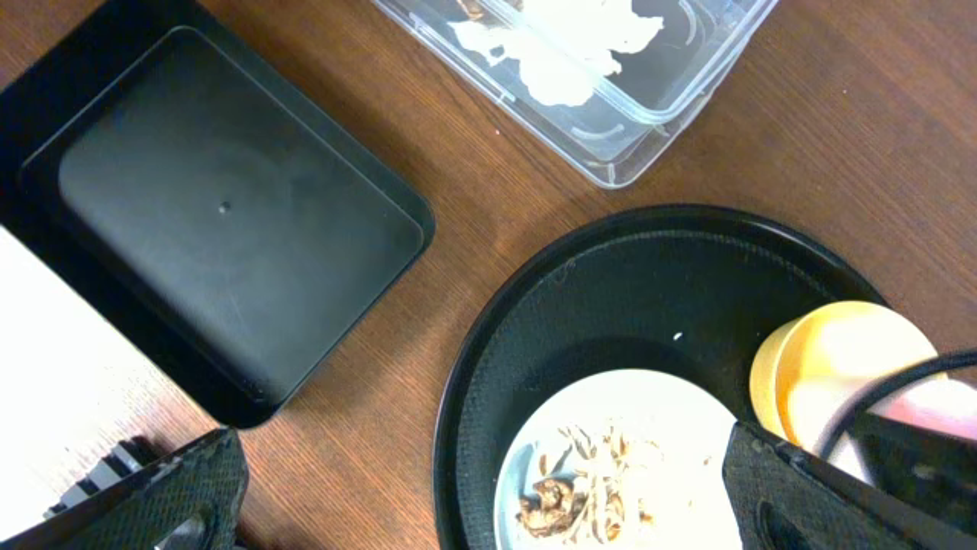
quick one: does the plate seen at column 666, row 410 move right or left to get to the yellow bowl seen at column 852, row 342?
right
The yellow bowl seen at column 852, row 342 is the target. Which way does the round black tray seen at column 663, row 289 have to move in the image to reach it, right or left?
right
In the displayed image, does the plate seen at column 666, row 410 lie down or up relative to the round black tray seen at column 663, row 289?
down
